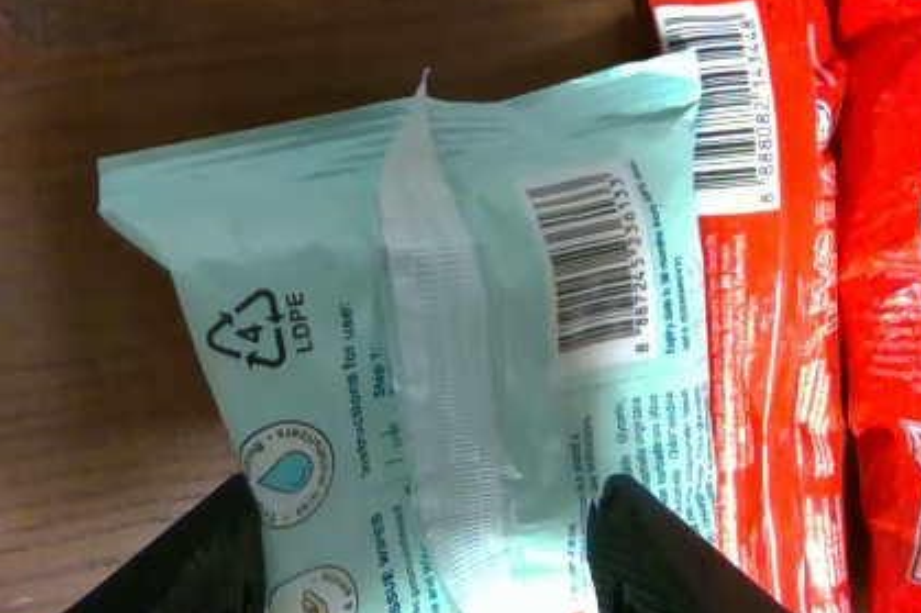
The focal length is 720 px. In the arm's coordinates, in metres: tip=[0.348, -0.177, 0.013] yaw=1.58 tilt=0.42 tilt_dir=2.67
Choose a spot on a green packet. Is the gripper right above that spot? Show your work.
Green packet: pixel (427, 251)
Going straight down, the gripper lands at: (418, 514)
Gap right in the image ≈ 0.001 m
Gap up in the image ≈ 0.035 m
Image right, in the arm's axes = (cos(yaw), sin(yaw)) = (cos(1.58), sin(1.58)) = (-0.009, 1.000)
Image up, in the arm's axes = (-sin(yaw), cos(yaw)) = (-1.000, -0.009)
Move = gap right · image right + gap up · image up = 0.001 · (-0.009, 1.000) + 0.035 · (-1.000, -0.009) = (-0.035, 0.001) m
Target = tip + move = (0.348, -0.177) + (-0.035, 0.001) = (0.313, -0.176) m
Distance to move = √((-0.035)² + 0.001²) = 0.035 m
Lined up (within 0.02 m)? 0.035 ≥ 0.02, so no
